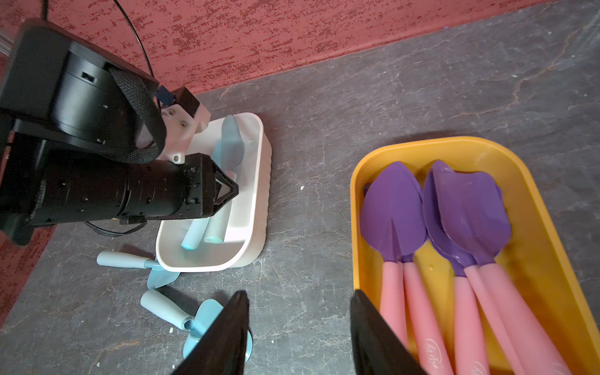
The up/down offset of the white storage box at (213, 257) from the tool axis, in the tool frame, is 16.9 cm down.
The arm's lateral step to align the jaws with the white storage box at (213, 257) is 13.8 cm left.
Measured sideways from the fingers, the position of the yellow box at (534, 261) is 21.5 cm right.
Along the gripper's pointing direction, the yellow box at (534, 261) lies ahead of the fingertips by 8.0 cm.
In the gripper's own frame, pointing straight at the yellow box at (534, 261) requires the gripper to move down.
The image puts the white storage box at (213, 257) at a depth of 34.8 cm.
